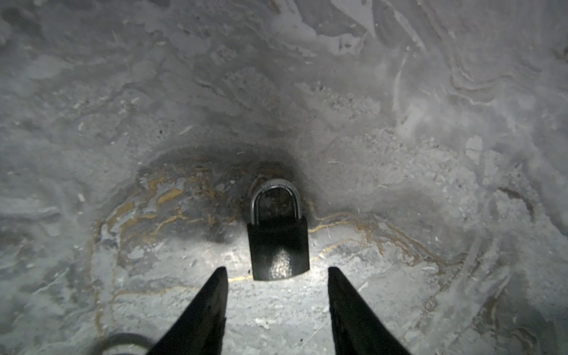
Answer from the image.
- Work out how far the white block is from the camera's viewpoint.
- Not in this picture.
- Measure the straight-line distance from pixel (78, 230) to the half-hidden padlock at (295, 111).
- Not in view.
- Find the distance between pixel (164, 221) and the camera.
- 10.6 centimetres.
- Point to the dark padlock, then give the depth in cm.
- (278, 246), 10.3 centimetres
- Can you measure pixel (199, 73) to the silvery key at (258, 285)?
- Silvery key not found.
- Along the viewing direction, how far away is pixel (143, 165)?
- 9.9 centimetres.
